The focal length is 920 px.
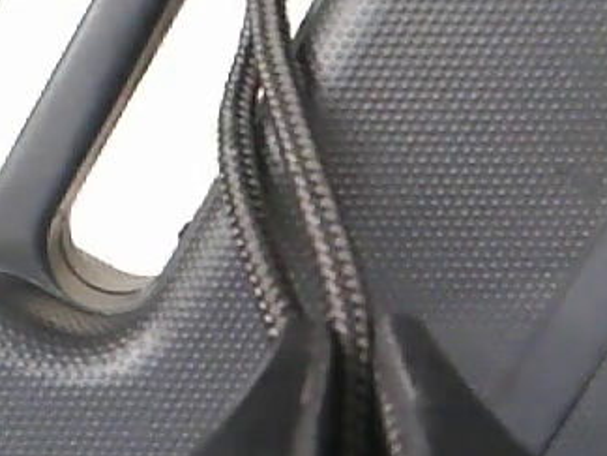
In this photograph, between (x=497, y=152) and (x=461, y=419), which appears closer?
(x=461, y=419)

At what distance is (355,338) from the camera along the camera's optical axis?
0.12m

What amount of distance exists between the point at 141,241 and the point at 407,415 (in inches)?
15.84

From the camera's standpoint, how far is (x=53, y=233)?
0.17 meters

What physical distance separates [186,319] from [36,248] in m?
0.04

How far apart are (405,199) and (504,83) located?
2.3 cm

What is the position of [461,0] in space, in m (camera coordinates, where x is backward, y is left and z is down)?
(-0.135, -0.023, -0.034)

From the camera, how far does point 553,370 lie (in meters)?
0.14

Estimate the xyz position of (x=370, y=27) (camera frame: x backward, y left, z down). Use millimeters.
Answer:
(-137, -10, -30)

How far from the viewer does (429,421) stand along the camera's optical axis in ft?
0.29

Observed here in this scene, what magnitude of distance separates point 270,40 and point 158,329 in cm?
5.0

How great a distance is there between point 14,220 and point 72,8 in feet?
1.59

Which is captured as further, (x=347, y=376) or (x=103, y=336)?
(x=103, y=336)

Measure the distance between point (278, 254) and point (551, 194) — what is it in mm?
41

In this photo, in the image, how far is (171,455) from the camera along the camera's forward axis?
0.500 feet

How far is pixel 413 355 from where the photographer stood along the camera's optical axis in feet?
0.34

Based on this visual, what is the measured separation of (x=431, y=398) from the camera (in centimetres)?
9.4

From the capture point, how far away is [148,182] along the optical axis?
491 millimetres

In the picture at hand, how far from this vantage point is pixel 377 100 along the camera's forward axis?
0.443 feet

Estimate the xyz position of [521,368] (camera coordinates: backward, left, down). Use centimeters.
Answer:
(-14.0, -3.3, 2.1)

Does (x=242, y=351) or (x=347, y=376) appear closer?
(x=347, y=376)
